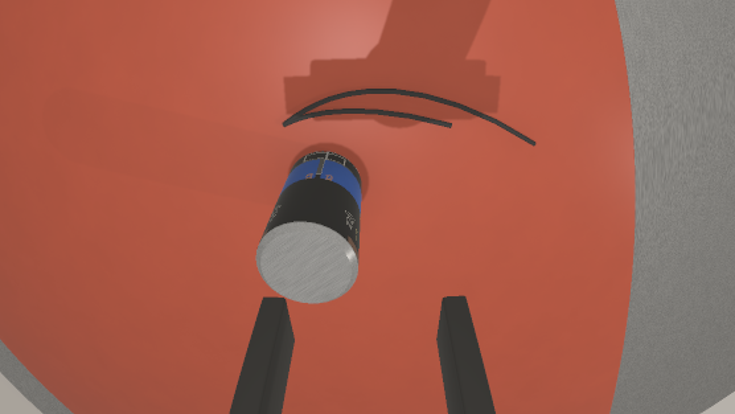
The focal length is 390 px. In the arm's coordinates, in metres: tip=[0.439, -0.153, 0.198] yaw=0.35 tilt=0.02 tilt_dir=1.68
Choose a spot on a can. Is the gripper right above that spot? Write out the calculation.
Can: at (313, 230)
Spot straight below the gripper: (368, 121)
Error right in the image ≈ -0.031 m
Error up in the image ≈ -0.028 m
Image right, in the arm's axes = (cos(yaw), sin(yaw)) = (cos(0.35), sin(0.35)) = (0.939, 0.343)
Image up, in the arm's axes = (-sin(yaw), cos(yaw)) = (-0.343, 0.939)
Move = error right × image right + error up × image up = -0.031 × (0.939, 0.343) + (-0.028) × (-0.343, 0.939) = (-0.020, -0.037) m
New position = tip + move = (0.439, -0.153) + (-0.020, -0.037) = (0.419, -0.190) m
Distance to move = √((-0.020)² + (-0.037)²) = 0.042 m
Lined up (within 0.02 m)? 0.042 ≥ 0.02, so no
